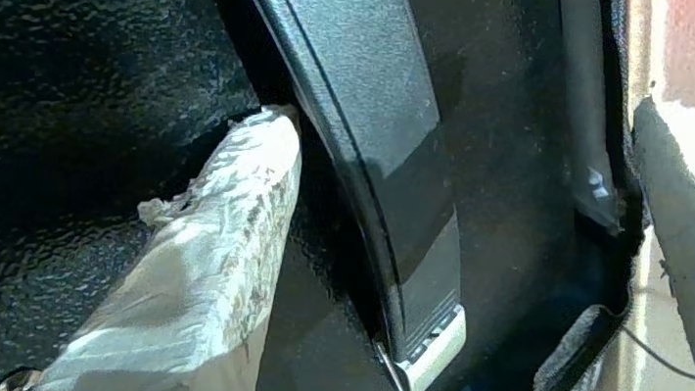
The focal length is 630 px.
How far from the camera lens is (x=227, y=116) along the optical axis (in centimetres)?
13.7

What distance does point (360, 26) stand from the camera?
0.14 metres

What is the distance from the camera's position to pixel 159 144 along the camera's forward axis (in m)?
0.13

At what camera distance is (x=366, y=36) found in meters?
0.14

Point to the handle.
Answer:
(337,69)
